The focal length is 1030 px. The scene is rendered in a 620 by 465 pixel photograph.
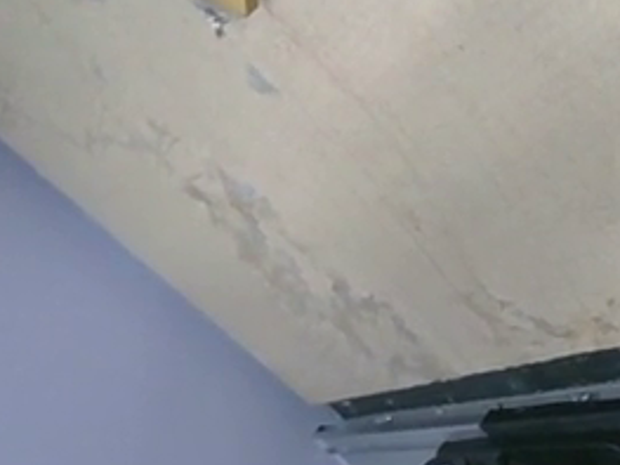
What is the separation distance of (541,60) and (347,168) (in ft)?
0.501

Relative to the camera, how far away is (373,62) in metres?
0.387

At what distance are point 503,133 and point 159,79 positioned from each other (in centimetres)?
20.8

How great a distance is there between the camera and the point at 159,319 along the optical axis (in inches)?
31.51

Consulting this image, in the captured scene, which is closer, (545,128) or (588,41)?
(588,41)

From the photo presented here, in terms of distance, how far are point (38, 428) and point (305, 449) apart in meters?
0.194

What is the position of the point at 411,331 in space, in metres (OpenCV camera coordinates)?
(0.055, 0.053, 0.551)

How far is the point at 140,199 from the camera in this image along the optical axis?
0.670 metres

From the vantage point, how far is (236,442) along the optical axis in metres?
0.799

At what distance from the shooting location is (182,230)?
25.98 inches

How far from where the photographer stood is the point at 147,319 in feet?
2.614

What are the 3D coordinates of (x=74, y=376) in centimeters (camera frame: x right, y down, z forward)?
(-16.4, 10.4, 77.2)

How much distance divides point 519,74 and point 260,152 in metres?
0.194

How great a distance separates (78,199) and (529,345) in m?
0.379

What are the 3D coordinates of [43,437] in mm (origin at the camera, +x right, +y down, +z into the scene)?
(-183, 145, 757)

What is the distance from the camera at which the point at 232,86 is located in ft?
1.550

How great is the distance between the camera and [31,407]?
0.760 meters

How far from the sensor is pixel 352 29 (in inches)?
14.98

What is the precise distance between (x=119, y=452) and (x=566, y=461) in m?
0.375
